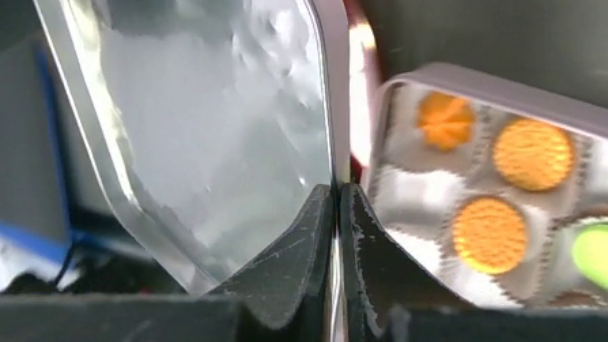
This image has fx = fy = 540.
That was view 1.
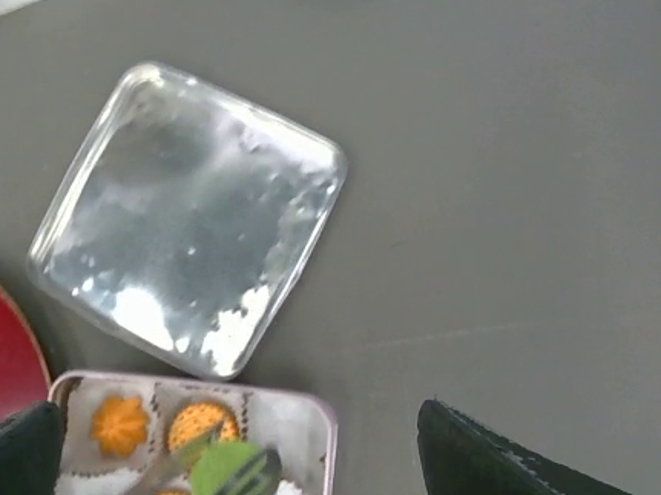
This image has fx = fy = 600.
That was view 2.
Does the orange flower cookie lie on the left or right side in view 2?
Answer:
left
